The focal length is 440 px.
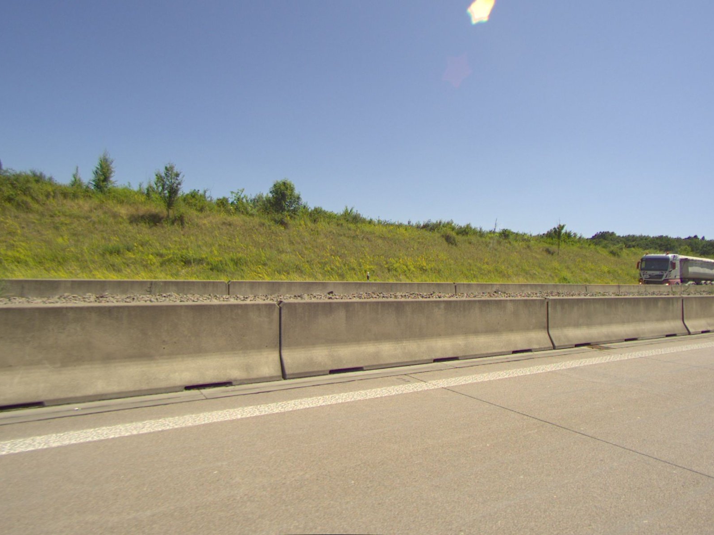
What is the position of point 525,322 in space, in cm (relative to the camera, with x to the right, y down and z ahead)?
(341, 107, 907)

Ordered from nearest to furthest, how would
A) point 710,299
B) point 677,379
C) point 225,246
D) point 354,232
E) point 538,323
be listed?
point 677,379, point 538,323, point 710,299, point 225,246, point 354,232

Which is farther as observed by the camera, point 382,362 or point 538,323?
point 538,323

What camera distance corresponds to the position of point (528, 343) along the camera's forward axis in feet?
29.0

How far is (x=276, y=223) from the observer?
36243mm

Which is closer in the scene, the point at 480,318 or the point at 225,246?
the point at 480,318

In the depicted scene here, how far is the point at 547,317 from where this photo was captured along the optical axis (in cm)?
941

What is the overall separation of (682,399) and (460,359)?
3037 millimetres

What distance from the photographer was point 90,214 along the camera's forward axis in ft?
91.6

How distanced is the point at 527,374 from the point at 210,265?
80.4 feet

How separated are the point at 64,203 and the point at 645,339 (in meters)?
31.5

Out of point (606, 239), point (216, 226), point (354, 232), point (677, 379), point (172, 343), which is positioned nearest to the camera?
point (172, 343)

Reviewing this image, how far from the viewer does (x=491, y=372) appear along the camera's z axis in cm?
668

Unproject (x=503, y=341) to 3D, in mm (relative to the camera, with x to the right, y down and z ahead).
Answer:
(2762, 1345, 8468)

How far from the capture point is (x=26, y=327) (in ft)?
14.6

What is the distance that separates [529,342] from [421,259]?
1214 inches

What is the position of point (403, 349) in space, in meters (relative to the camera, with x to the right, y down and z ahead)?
(0.75, 1.28, 7.17)

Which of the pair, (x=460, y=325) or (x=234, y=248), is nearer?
(x=460, y=325)

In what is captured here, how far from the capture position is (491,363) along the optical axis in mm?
7320

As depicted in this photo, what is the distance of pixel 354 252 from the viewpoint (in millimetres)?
36795

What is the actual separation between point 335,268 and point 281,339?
2745 cm

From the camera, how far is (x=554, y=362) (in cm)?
755

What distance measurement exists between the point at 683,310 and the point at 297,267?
23.2m
